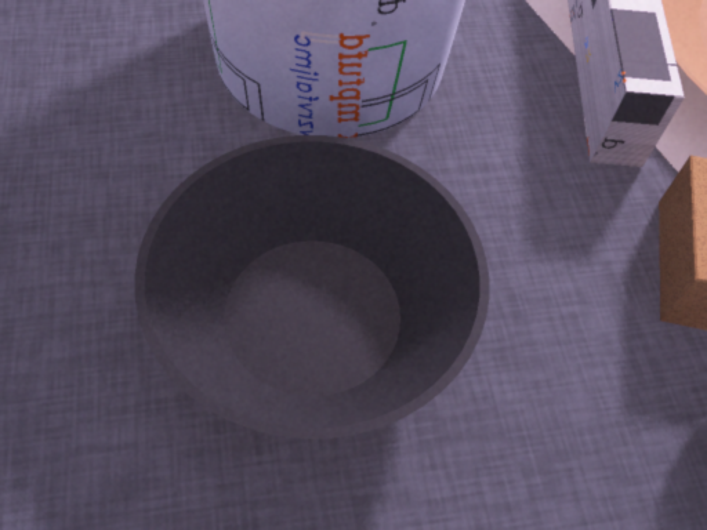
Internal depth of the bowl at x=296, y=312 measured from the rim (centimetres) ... 4 centimetres
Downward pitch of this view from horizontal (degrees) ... 58 degrees
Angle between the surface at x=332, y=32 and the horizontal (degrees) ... 88 degrees
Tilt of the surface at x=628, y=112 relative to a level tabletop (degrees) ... 90 degrees
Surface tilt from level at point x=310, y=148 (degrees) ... 54 degrees
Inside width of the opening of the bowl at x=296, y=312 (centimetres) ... 13 centimetres
